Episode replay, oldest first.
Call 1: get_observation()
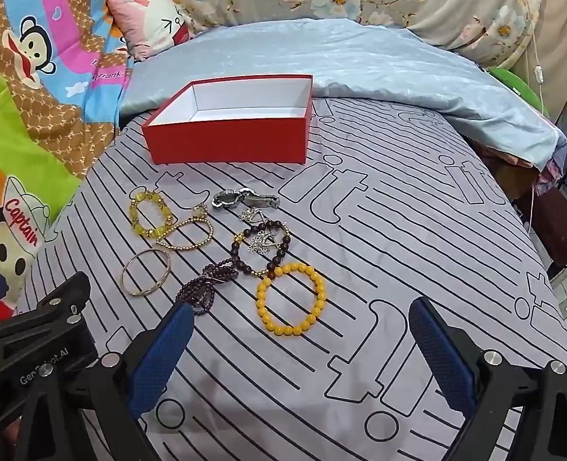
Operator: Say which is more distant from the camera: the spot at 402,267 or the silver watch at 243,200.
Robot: the silver watch at 243,200
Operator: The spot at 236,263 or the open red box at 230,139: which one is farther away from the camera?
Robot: the open red box at 230,139
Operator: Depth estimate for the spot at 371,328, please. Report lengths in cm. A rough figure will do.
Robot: ~20 centimeters
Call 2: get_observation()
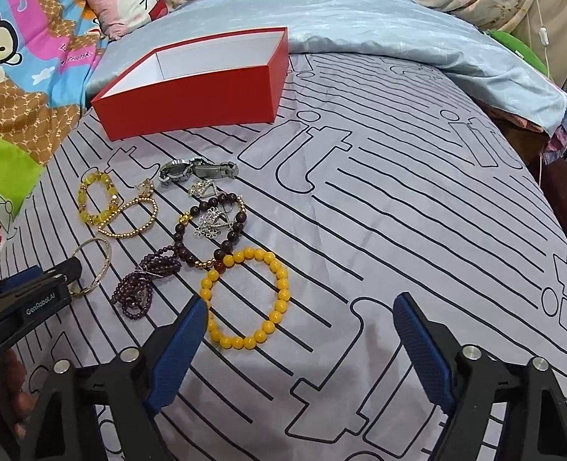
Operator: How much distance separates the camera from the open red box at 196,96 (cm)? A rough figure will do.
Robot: ~24 centimeters
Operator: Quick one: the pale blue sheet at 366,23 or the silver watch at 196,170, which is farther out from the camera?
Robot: the pale blue sheet
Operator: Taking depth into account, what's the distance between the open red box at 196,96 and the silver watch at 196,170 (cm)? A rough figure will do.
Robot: ~8 centimeters
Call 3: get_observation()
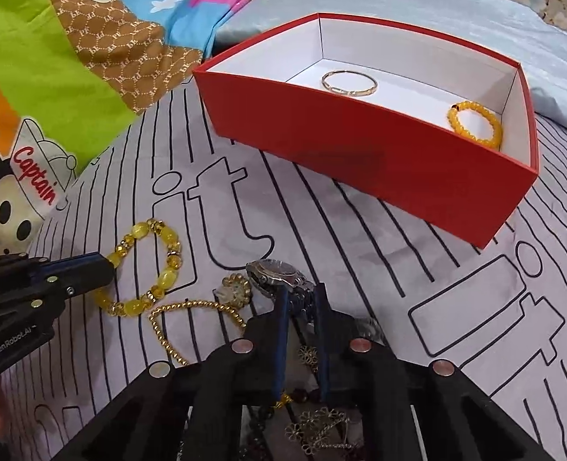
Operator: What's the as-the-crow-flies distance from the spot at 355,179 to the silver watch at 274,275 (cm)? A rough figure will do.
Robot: ~8 centimeters
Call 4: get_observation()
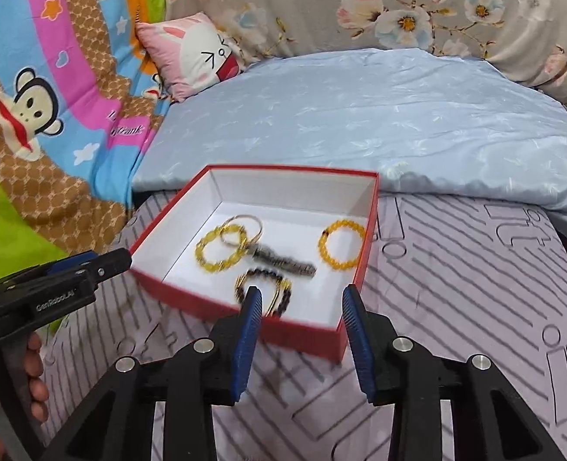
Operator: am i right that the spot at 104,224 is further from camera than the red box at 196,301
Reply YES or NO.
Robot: YES
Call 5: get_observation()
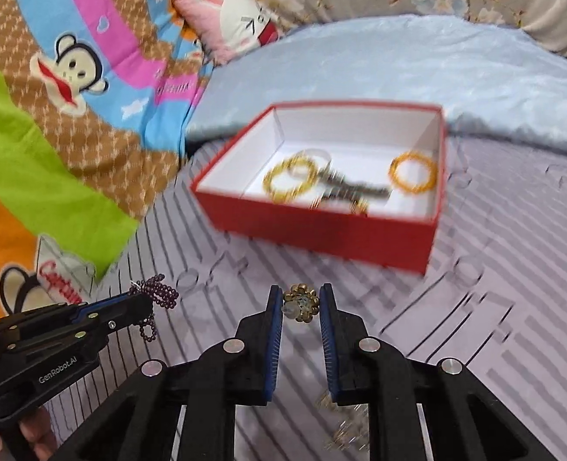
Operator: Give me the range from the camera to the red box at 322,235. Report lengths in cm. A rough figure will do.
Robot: ~21 centimeters
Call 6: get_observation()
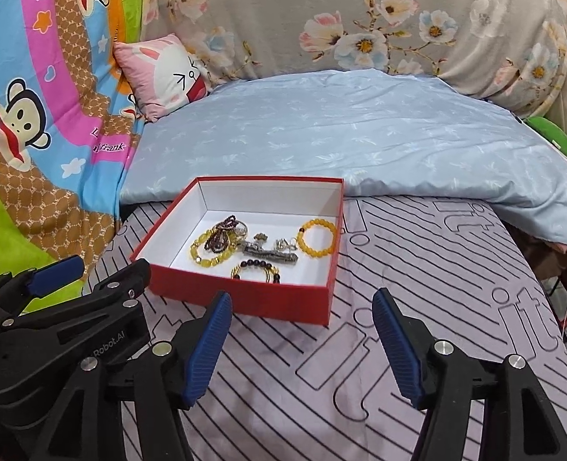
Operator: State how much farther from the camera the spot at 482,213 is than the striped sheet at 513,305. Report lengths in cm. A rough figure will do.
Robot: ~14 centimeters
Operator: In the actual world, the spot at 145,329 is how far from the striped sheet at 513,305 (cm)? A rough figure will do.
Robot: ~36 centimeters
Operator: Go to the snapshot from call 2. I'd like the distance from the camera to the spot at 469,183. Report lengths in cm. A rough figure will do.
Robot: ~20 centimeters
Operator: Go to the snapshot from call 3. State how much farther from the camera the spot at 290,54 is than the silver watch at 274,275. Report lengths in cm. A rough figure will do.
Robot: ~11 centimeters
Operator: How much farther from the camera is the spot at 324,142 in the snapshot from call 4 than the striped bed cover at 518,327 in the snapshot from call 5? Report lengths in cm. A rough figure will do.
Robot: 26 centimeters
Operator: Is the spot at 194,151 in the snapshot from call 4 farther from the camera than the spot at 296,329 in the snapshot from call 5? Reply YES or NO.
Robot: YES
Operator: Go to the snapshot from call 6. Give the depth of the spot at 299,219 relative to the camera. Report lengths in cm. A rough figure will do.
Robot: ~40 centimeters
